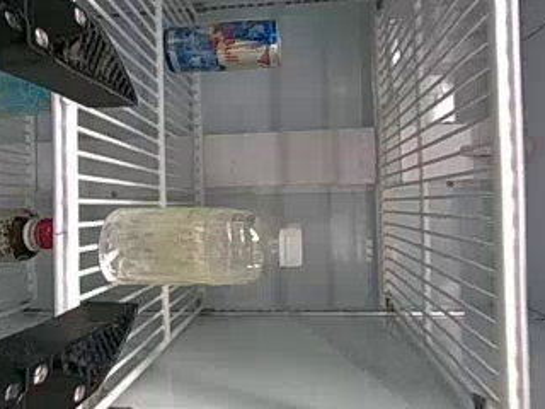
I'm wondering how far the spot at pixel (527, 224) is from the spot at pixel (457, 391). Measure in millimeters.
Straight line: 318 millimetres.
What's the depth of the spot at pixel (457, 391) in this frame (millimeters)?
The depth is 307 millimetres.
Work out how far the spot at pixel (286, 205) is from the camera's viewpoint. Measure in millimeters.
Around 582 millimetres.
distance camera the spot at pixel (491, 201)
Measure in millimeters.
Roughly 552 millimetres.
